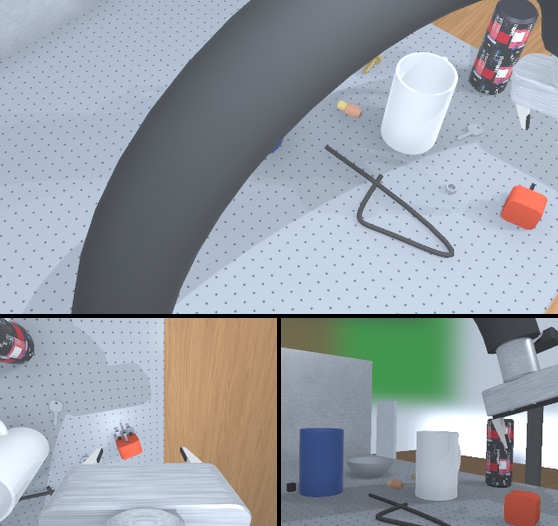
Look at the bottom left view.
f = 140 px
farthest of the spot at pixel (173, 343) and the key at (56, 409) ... The spot at pixel (173, 343)
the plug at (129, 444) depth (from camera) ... 0.240m
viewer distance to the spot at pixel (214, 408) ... 1.147m
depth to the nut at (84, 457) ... 0.262m
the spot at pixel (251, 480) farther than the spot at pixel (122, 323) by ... 1.358m
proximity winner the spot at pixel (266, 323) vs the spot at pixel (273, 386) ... The spot at pixel (266, 323)
